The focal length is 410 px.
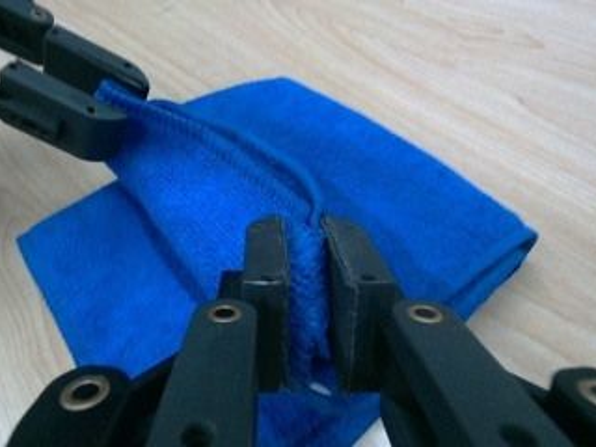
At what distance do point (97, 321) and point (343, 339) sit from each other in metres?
0.100

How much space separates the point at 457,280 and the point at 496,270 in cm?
1.8

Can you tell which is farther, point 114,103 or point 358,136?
point 358,136

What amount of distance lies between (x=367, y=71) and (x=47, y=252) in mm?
195

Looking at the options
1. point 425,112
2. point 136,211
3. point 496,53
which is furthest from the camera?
point 496,53

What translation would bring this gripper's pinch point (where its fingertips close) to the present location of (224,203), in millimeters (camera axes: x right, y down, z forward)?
(-23, -12, 10)

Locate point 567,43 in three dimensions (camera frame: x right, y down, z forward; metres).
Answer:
(0.151, -0.101, 0.239)

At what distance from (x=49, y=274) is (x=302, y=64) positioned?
0.613 feet

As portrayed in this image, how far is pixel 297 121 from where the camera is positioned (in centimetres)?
18.6

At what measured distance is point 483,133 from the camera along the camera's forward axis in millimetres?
201

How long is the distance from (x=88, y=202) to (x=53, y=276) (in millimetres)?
36

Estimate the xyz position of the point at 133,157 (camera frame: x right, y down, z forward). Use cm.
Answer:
(-6.3, -2.5, 15.1)

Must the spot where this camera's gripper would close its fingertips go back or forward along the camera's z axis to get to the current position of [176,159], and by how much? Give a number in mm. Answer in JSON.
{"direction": "forward", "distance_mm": 31}

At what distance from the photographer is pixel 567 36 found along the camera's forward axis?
244 mm

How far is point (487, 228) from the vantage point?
0.463ft

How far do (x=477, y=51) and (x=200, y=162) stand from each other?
0.193 m

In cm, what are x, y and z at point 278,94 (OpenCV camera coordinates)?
(-1.0, -6.4, 20.1)

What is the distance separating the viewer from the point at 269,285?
73 mm

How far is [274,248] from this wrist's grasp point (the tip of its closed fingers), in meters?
0.028

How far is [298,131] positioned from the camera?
18.2 cm

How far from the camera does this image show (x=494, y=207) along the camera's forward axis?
0.147 m

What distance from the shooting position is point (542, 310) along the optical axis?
145 millimetres

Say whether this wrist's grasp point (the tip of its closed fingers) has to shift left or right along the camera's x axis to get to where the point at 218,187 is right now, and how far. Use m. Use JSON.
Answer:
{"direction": "left", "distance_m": 0.025}

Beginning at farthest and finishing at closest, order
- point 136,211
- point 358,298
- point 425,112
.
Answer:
point 425,112
point 136,211
point 358,298

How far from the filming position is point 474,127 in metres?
0.204

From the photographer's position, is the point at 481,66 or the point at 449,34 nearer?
the point at 481,66
